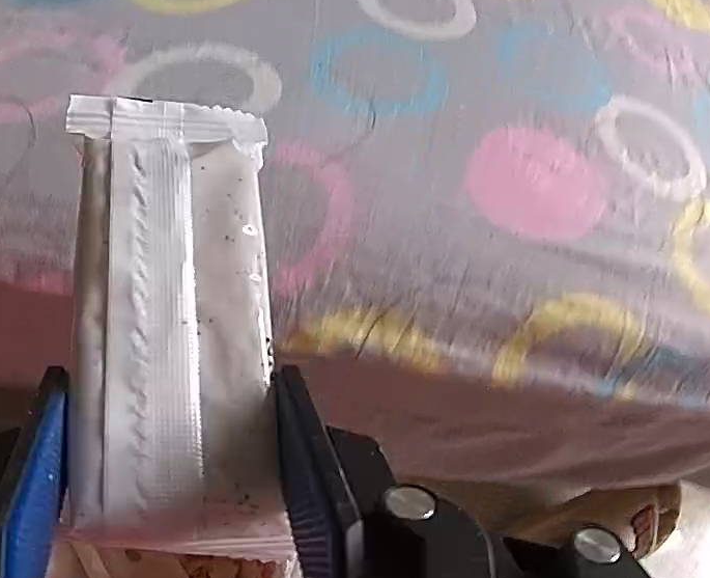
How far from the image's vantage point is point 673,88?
508 millimetres

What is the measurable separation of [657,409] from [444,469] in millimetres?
195

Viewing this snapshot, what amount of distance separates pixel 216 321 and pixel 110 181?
3.4cm

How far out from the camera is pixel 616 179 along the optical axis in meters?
0.41

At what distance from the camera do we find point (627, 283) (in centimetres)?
36.4

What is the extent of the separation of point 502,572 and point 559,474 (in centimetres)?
50.3

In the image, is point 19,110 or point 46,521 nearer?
point 46,521

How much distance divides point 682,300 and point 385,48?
26.8 centimetres

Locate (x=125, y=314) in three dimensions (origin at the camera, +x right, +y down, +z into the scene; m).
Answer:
(-0.041, 0.005, 0.109)

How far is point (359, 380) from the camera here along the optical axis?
350mm

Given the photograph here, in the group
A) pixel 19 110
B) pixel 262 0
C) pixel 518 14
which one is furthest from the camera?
pixel 518 14

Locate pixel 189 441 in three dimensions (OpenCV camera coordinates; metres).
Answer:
(-0.028, 0.027, 0.106)

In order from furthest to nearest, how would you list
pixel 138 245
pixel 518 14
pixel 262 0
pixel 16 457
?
1. pixel 518 14
2. pixel 262 0
3. pixel 138 245
4. pixel 16 457

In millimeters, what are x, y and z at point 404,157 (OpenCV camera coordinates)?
(31, -77, 377)

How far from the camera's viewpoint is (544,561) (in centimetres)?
8.0

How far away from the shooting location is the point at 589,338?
348 mm

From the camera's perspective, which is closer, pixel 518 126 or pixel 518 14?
pixel 518 126

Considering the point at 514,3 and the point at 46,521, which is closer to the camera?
the point at 46,521

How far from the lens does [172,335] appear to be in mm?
110

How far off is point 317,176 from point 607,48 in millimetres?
340

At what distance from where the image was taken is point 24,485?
2.97 inches

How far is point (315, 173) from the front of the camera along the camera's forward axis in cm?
35.4
